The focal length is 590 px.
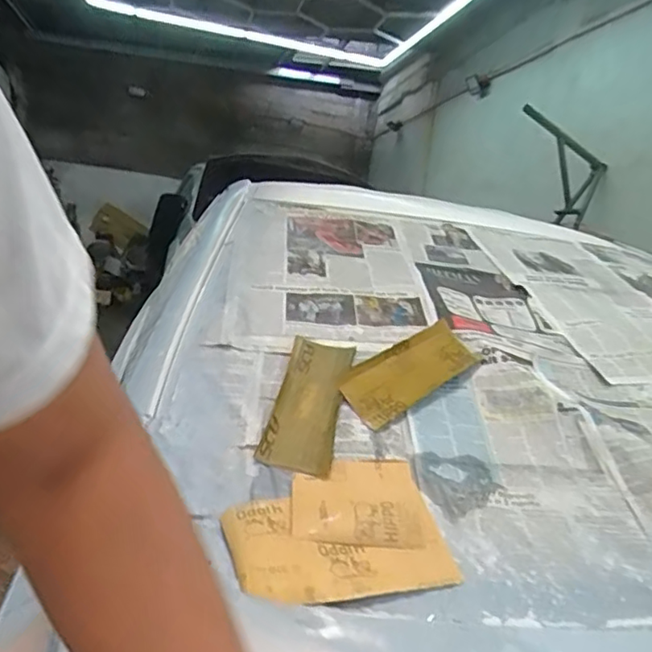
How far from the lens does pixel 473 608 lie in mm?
573

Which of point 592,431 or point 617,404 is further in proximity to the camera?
point 617,404

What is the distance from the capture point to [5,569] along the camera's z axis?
6.473 ft

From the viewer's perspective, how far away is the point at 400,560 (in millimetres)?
609

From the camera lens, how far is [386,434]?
745mm

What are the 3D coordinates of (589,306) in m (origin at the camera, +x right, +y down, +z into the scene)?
(0.490, -0.037, 1.099)

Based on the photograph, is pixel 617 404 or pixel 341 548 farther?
pixel 617 404

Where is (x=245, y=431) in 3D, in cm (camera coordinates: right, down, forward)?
(-9.8, 12.9, 72.6)

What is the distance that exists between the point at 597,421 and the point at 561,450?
0.069 meters

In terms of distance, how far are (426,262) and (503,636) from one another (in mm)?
738

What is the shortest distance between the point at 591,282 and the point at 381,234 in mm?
434

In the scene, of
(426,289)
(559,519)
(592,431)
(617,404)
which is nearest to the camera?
(559,519)

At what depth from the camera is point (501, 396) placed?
83.2 centimetres

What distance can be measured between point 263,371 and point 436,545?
31.6cm

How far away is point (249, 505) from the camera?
0.641 m

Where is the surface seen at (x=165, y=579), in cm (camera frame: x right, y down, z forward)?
(-8.2, 12.9, 30.2)

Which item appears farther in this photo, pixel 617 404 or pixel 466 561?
pixel 617 404

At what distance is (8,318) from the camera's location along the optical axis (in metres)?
0.257

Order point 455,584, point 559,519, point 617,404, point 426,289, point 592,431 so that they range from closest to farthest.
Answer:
point 455,584 < point 559,519 < point 592,431 < point 617,404 < point 426,289

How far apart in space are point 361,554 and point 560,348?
526 mm

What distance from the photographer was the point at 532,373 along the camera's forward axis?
865mm

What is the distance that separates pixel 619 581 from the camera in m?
0.628

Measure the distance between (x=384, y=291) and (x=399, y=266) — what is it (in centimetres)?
11.5
